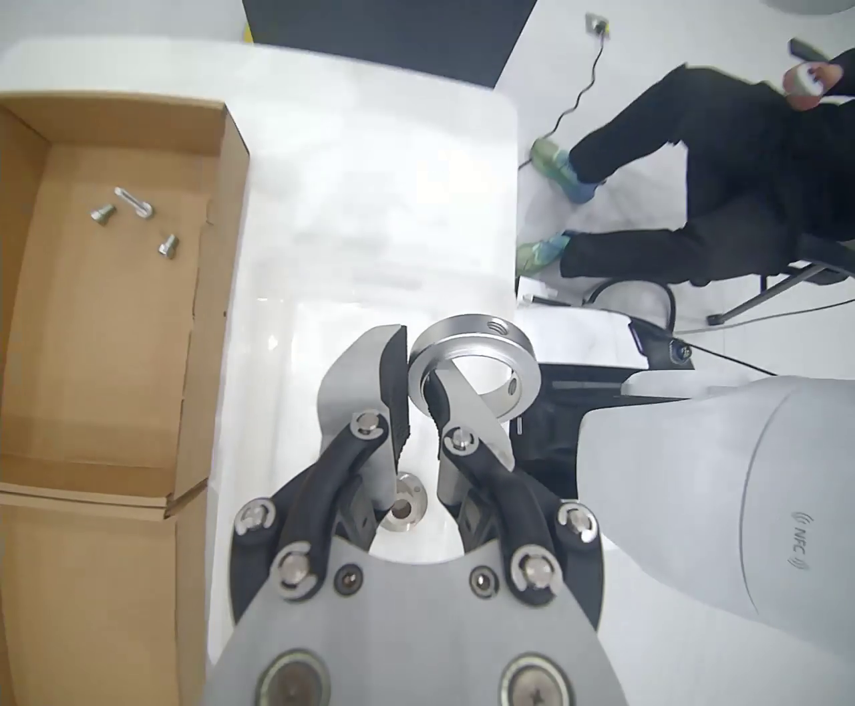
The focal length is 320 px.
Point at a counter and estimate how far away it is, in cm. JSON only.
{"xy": [374, 234], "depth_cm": 33.0}
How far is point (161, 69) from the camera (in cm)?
30.0
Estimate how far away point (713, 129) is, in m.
0.676
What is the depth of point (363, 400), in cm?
9.0
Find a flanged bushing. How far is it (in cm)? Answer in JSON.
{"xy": [416, 498], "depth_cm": 30.1}
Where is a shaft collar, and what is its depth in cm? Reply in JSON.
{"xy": [460, 333], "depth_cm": 11.3}
